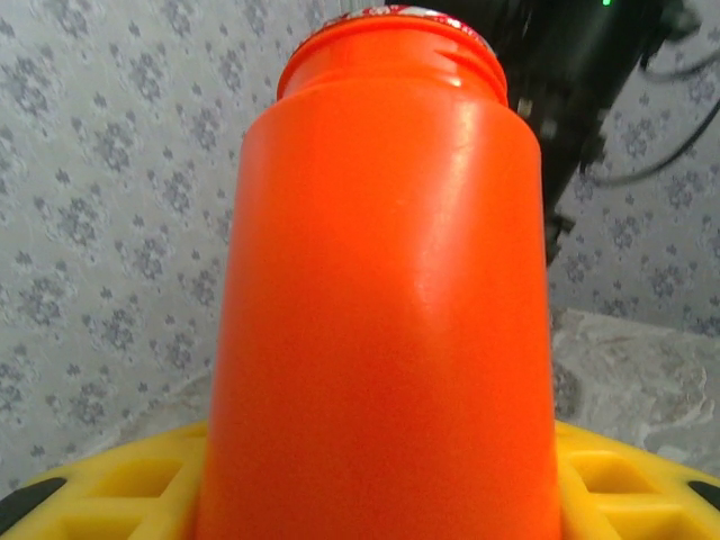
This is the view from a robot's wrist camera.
the point at (x=66, y=161) z distance from camera: 43.7 centimetres
the bottle located at (x=383, y=305) range from camera: 5.0 centimetres
the point at (x=489, y=347) depth: 5.2 centimetres
the point at (x=421, y=424) range from camera: 4.7 centimetres
camera distance the point at (x=100, y=325) minus the point at (x=408, y=61): 42.0 centimetres
the point at (x=622, y=143) camera depth: 57.6 centimetres
the point at (x=376, y=376) distance from viewpoint: 4.8 centimetres
real distance the point at (x=376, y=376) to the bottle located at (x=383, y=305): 0.8 centimetres
